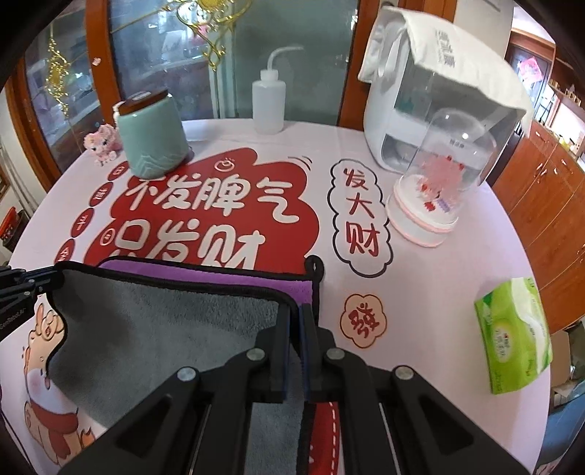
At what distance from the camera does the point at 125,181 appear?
30.6 centimeters
